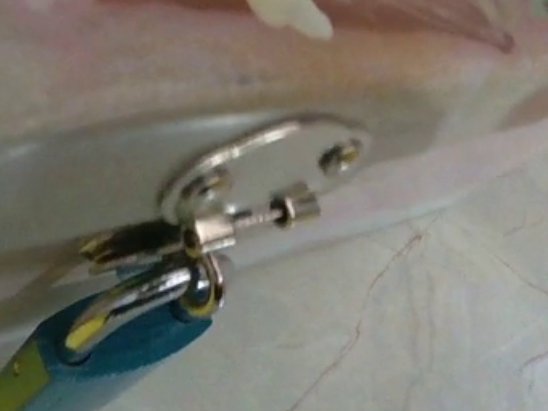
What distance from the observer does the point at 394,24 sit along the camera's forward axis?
0.06 m

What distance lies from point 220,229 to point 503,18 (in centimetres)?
4.2

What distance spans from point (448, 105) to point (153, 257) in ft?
0.12

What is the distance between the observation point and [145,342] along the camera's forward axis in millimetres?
87

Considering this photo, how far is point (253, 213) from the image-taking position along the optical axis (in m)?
0.07

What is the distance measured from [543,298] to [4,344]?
0.15 metres

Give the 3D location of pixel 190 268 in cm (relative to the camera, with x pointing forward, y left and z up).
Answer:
(7.6, 1.0, -0.7)

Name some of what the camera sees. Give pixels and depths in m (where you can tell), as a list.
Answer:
- padlock (95,345): 0.084 m
- metal hasp (263,158)
- table (476,365): 0.165 m

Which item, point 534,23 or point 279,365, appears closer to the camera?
point 534,23

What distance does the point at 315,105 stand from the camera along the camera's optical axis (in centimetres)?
5.5

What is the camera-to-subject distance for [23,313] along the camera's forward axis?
3.85 inches

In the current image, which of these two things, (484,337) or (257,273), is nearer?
(257,273)

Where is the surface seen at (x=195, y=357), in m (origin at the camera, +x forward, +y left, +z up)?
(0.129, 0.015, -0.030)

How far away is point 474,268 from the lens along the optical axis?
0.18 meters

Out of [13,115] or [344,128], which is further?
[344,128]

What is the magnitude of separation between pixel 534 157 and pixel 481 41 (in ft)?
0.53

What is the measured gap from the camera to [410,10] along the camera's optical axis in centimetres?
6.5

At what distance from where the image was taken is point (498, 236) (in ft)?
0.62
